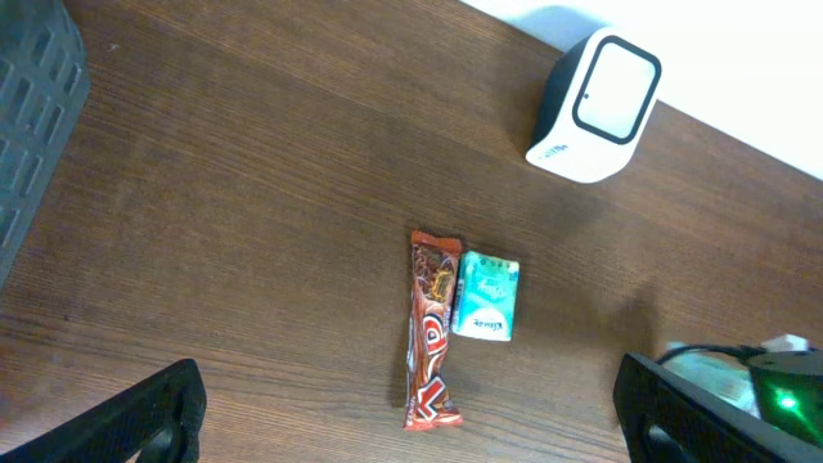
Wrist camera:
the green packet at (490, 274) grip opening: 5.6 centimetres
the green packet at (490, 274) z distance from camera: 38.1 centimetres
